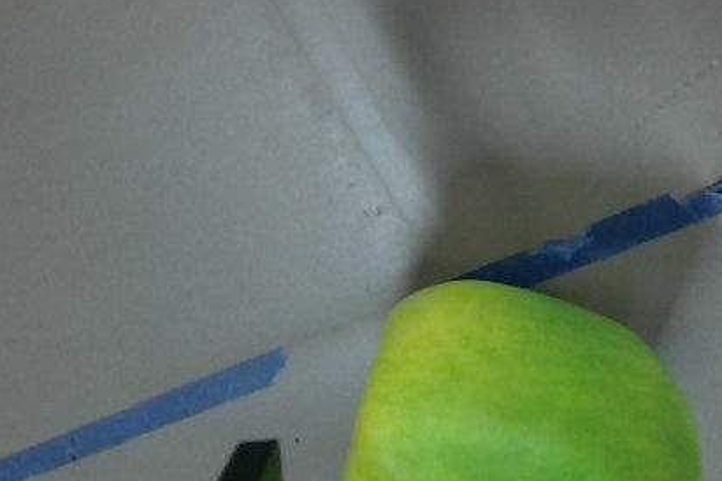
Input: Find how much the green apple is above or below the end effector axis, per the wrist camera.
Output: up by 0.6 centimetres
